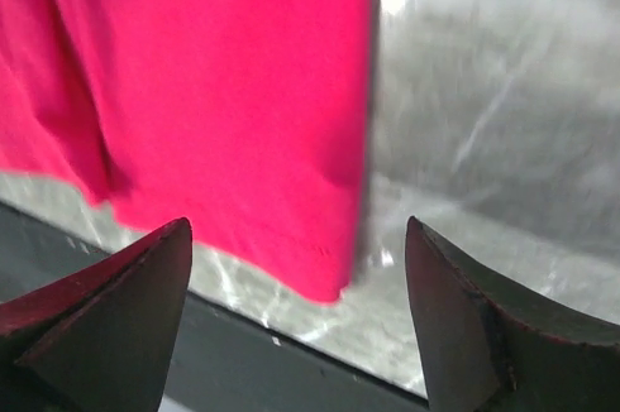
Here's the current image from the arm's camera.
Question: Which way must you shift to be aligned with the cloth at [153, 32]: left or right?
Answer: Left for the cloth at [153, 32].

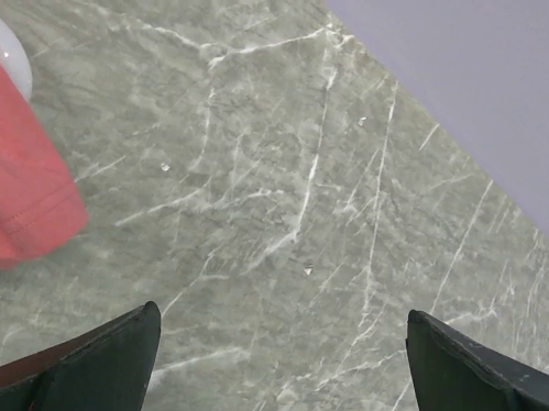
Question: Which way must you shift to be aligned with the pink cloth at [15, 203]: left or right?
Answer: Left for the pink cloth at [15, 203].

